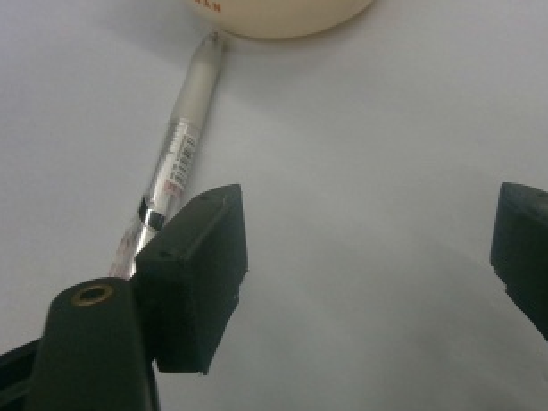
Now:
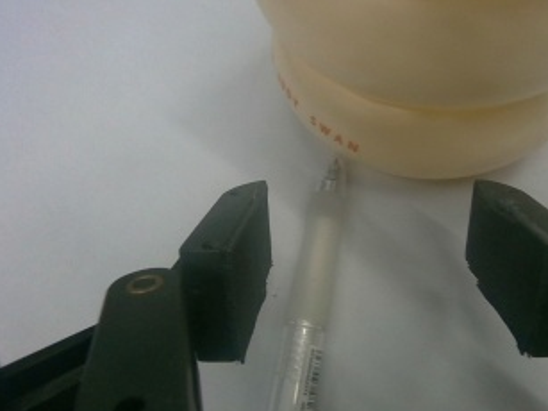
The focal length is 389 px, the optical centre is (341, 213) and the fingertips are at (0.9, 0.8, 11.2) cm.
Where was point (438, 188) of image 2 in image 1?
[296, 48]
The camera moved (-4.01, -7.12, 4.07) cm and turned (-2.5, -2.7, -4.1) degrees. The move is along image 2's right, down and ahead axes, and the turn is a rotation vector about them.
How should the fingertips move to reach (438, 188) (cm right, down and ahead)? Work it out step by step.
In image 1: (296, 48)
Lens distortion: small
Corrected for the turn = (296, 48) rotated by (2.5, 2.7, 4.1) degrees = (326, 26)
Parallax in y = 26 - 188 = -162 px
Pixels from centre = 26 - 213 = -187 px
Depth = (focal length * move down - pixels from centre * move ahead) / parallax = (389 * (-7.12) - (-187) * 4.07) / (-162) = (-2769.68 - (-761.09)) / (-162) = -2008.59 / (-162) = 12.4 cm
Right of the camera = (x - centre x) * depth / focal length = (438 - 341) * 12.4 / 389 = 3.1 cm
Down from the camera = (y - centre y) * depth / focal length = (188 - 213) * 12.4 / 389 = -0.8 cm
From the fingertips = (right, down, depth) - fingertips = (3.1, -0.8, 12.4) - (0.9, 0.8, 11.2) = (2.2, -1.6, 1.2) cm
Between the fingers? no
